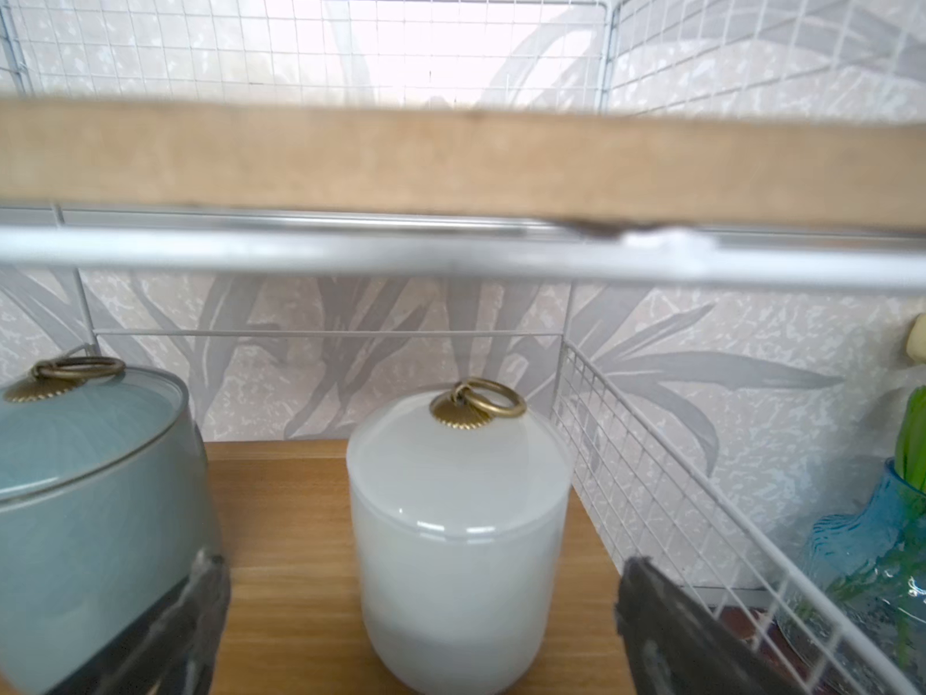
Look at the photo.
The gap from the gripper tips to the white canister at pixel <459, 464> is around 3.0 centimeters.
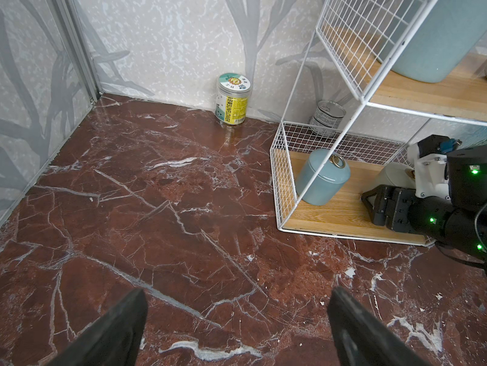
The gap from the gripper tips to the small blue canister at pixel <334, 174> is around 30.1 centimeters.
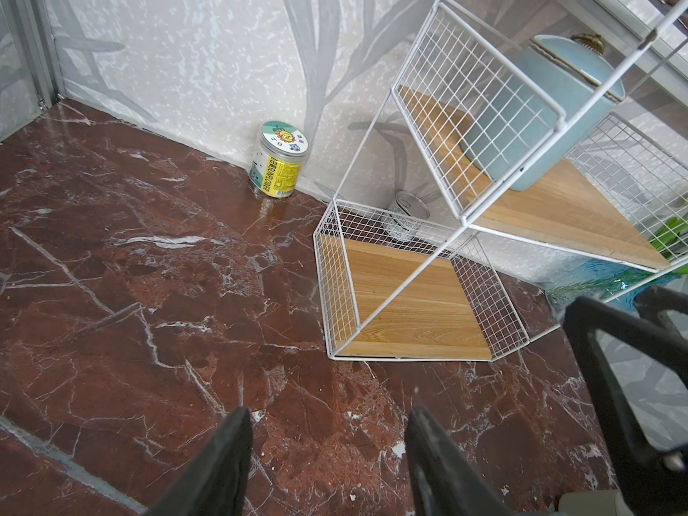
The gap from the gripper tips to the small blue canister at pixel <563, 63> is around 24.6 centimeters.
